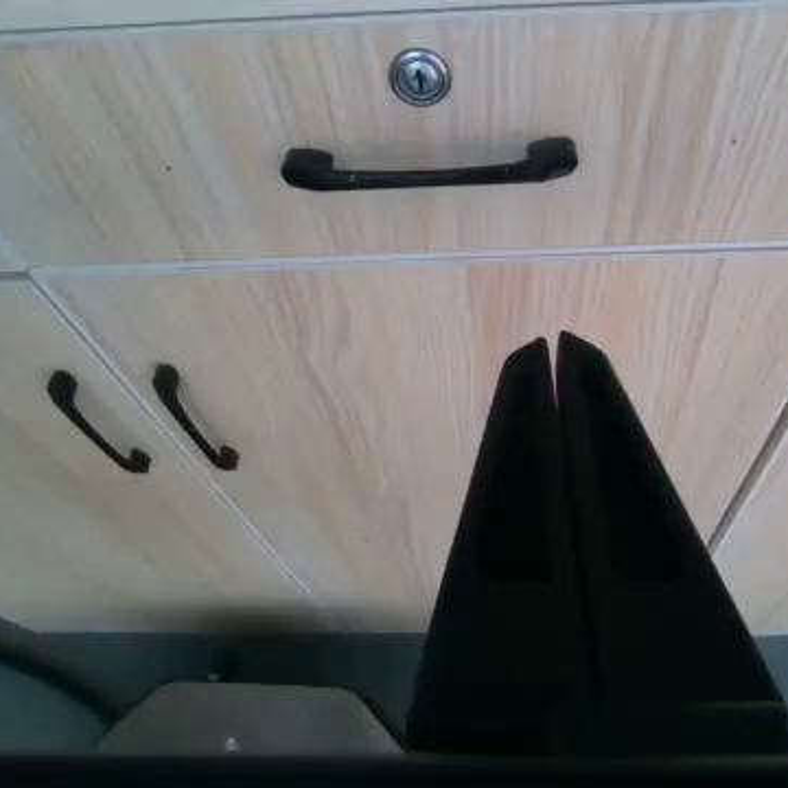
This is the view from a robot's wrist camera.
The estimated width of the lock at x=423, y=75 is 25mm.
